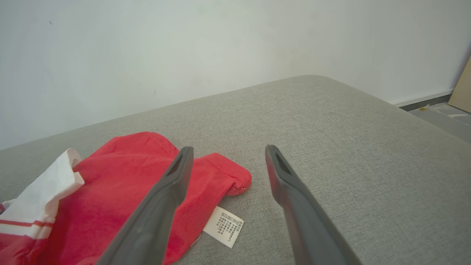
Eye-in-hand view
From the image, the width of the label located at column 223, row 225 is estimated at 3.4 centimeters.
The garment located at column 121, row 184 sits 18.9 centimeters from the camera.
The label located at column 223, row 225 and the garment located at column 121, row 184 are 11.8 centimeters apart.
